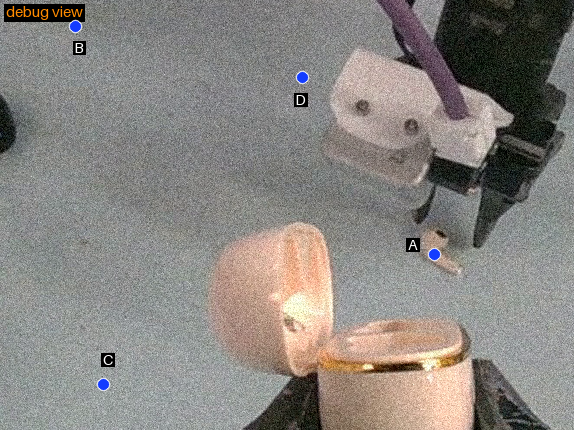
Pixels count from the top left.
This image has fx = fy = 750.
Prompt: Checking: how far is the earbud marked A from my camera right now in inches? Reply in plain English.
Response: Maybe 17.0 inches.

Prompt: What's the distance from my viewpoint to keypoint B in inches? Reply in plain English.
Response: The depth is 22.9 inches.

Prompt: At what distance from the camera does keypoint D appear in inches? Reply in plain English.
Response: Maybe 20.7 inches.

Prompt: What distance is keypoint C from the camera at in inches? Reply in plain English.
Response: 16.5 inches or so.

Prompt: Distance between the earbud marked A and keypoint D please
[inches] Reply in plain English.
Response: Best guess: 6.6 inches.

